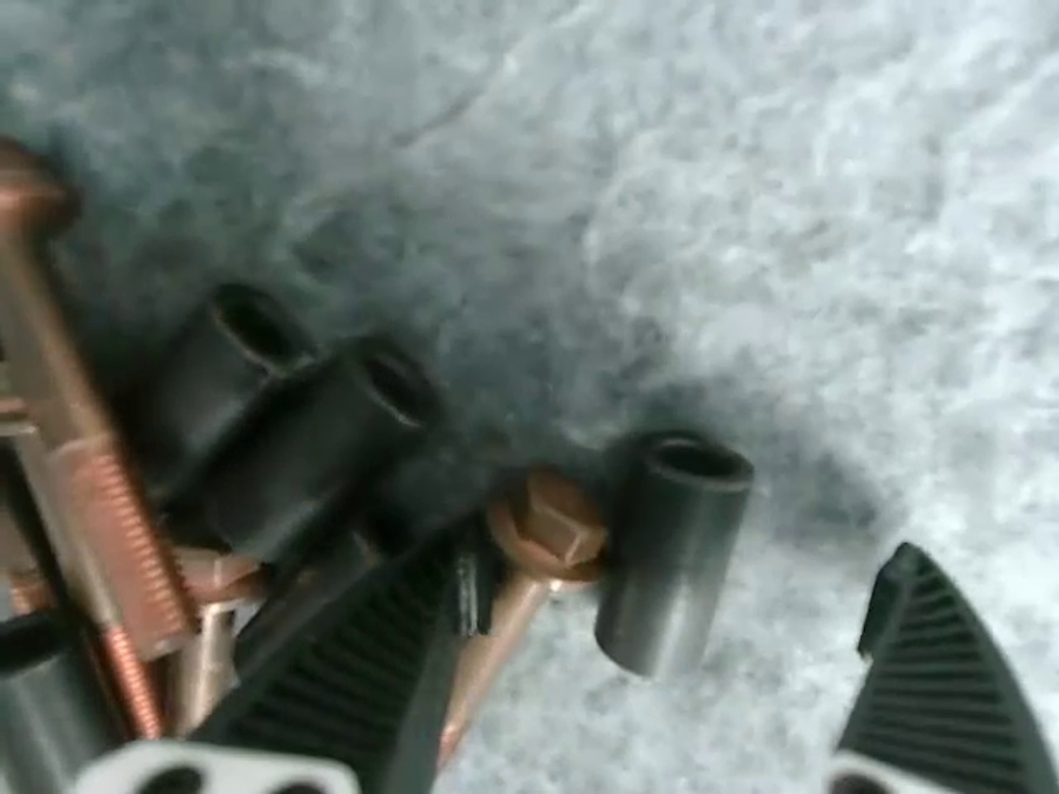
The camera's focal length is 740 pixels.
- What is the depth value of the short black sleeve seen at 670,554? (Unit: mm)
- Roughly 105 mm
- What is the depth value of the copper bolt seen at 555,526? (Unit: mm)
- Roughly 108 mm
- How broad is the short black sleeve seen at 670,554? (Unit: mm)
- Roughly 17 mm
